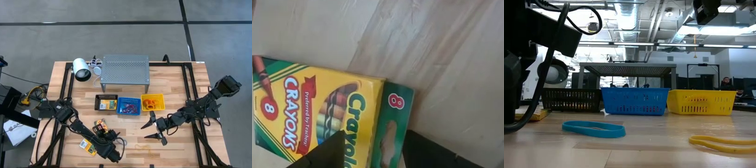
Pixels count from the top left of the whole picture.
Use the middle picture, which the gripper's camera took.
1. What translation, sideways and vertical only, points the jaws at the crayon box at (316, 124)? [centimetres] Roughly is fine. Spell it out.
four centimetres left, zero centimetres up
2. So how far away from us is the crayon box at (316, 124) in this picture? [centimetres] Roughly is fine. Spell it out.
twelve centimetres
